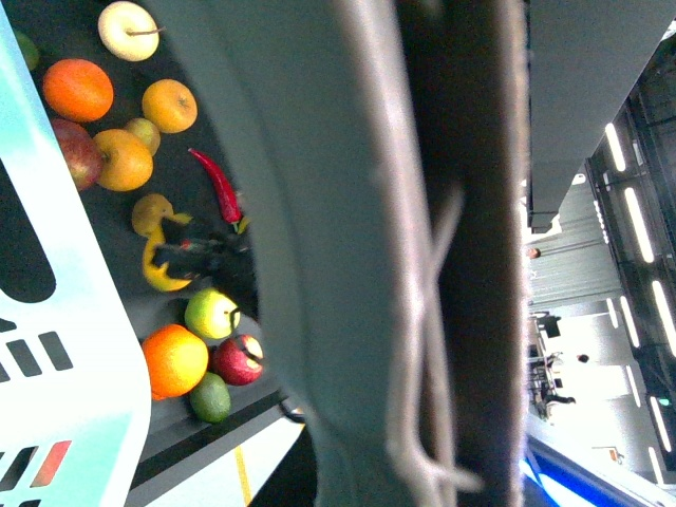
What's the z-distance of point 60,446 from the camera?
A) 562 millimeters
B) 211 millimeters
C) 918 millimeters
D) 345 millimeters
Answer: B
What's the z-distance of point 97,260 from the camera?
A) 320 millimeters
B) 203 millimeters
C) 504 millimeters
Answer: B
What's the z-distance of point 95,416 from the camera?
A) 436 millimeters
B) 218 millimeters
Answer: B
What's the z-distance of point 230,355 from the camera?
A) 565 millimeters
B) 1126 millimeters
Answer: A
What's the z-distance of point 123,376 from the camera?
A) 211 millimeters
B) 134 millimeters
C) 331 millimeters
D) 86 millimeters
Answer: A
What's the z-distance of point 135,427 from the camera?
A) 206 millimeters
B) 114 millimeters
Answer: A
